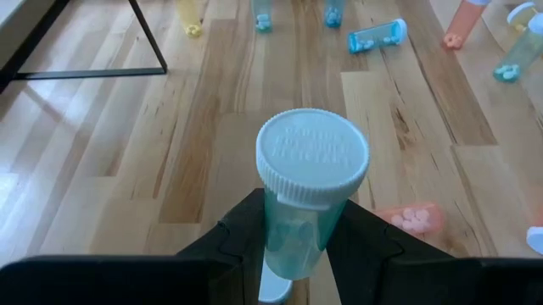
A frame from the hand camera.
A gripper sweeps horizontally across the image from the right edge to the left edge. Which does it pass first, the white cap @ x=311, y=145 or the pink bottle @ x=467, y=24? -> The pink bottle
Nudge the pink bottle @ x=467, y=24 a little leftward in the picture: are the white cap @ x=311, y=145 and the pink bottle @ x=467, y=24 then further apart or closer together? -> Closer together
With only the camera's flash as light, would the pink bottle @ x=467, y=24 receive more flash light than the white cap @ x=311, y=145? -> No
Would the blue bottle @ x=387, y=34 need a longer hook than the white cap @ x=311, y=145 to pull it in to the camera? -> Yes
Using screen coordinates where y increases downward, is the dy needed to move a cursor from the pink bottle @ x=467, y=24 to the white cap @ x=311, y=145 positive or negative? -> Positive
